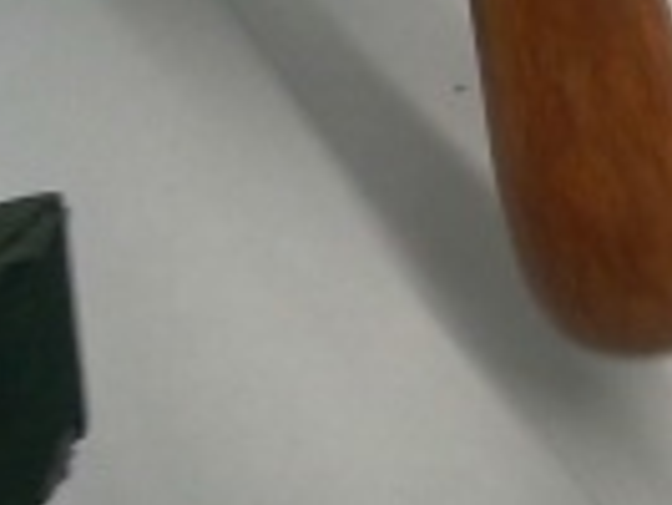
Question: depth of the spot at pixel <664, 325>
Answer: I'd say 14.9 cm.

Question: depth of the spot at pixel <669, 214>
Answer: I'd say 14.4 cm.

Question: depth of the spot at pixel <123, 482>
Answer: I'd say 19.9 cm.

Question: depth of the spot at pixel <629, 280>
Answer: I'd say 14.6 cm.

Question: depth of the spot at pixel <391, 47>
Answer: I'd say 22.0 cm.

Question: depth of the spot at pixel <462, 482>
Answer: I'd say 18.2 cm.

